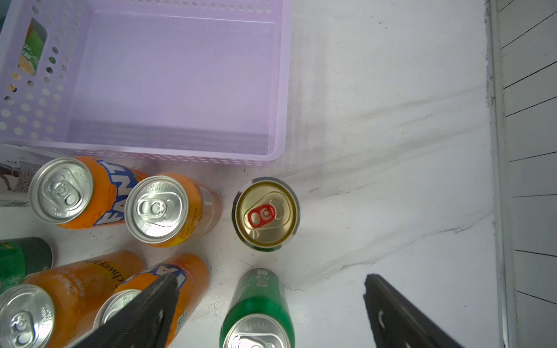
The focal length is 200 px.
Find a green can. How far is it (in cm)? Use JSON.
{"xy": [259, 301], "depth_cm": 17.2}
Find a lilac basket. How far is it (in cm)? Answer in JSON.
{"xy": [168, 155], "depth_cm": 22.3}
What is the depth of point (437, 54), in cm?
33.7
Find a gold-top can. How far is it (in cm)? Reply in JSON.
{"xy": [266, 212], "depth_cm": 17.2}
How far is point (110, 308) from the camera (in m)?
0.156
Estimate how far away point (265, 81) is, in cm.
31.5
